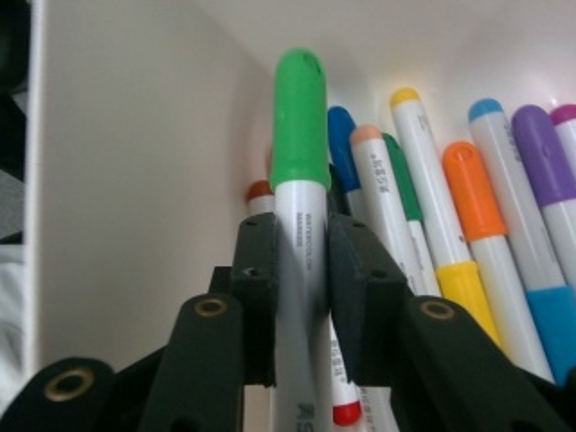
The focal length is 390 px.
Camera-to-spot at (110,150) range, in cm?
8.7 cm
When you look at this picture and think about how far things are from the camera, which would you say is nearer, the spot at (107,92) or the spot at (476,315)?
the spot at (107,92)
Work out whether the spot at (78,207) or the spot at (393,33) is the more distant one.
the spot at (393,33)
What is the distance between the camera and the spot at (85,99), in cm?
8.1 cm
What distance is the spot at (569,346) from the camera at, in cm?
15.7 cm
